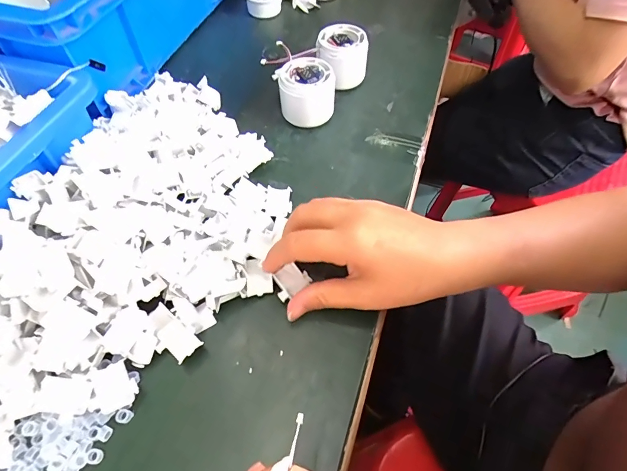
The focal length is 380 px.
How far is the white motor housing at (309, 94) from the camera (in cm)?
41.1
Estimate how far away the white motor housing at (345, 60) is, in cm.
44.9
